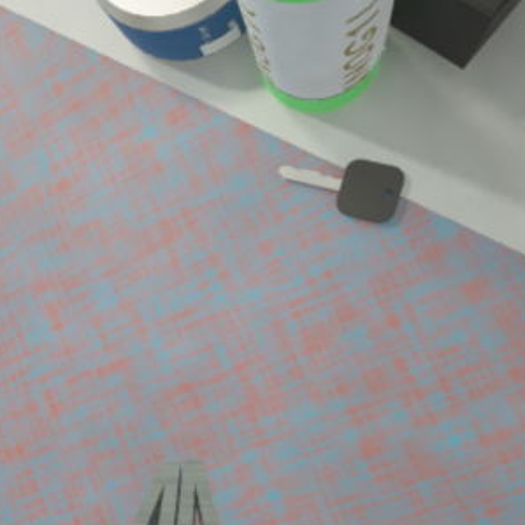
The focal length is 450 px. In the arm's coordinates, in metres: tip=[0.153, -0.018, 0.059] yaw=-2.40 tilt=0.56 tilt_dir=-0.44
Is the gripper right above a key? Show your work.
Key: pixel (359, 188)
Spot straight below the gripper: (252, 386)
Error right in the image ~ 0.049 m
Error up in the image ~ 0.087 m
Image right, in the arm's axes = (cos(yaw), sin(yaw)) = (cos(-2.40), sin(-2.40)) = (-0.737, -0.675)
Image up, in the arm's axes = (-sin(yaw), cos(yaw)) = (0.675, -0.737)
Move = error right * image right + error up * image up = 0.049 * (-0.737, -0.675) + 0.087 * (0.675, -0.737) = (0.023, -0.097) m
New position = tip + move = (0.153, -0.018) + (0.023, -0.097) = (0.176, -0.115) m
Distance to move = sqrt(0.023**2 + (-0.097)**2) = 0.100 m
Lined up (within 0.02 m)? 0.100 >= 0.02, so no
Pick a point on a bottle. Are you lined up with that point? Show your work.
Bottle: pixel (315, 7)
Spot straight below the gripper: (252, 386)
Error right in the image ~ 0.034 m
Error up in the image ~ 0.123 m
Image right, in the arm's axes = (cos(yaw), sin(yaw)) = (cos(-2.40), sin(-2.40)) = (-0.737, -0.675)
Image up, in the arm's axes = (-sin(yaw), cos(yaw)) = (0.675, -0.737)
Move = error right * image right + error up * image up = 0.034 * (-0.737, -0.675) + 0.123 * (0.675, -0.737) = (0.058, -0.114) m
New position = tip + move = (0.153, -0.018) + (0.058, -0.114) = (0.211, -0.132) m
Distance to move = sqrt(0.058**2 + (-0.114)**2) = 0.128 m
Lined up (within 0.02 m)? 0.128 >= 0.02, so no
